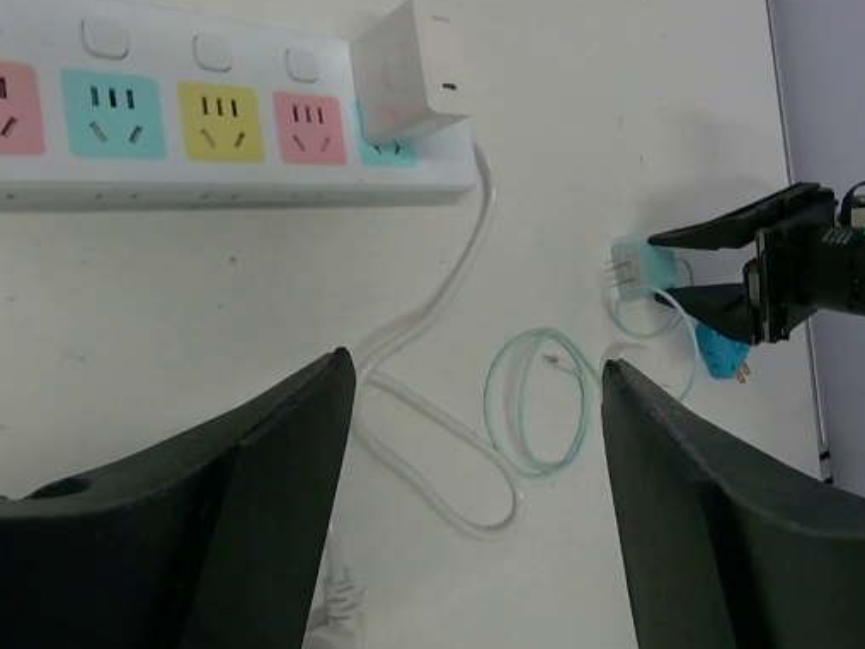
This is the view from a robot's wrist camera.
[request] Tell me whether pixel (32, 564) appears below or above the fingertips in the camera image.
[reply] below
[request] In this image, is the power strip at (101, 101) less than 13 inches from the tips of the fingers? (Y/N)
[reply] Y
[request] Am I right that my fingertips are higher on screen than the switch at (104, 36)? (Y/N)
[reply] N
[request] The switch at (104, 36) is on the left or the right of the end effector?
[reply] left
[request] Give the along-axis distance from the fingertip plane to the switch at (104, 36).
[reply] about 15.7 centimeters
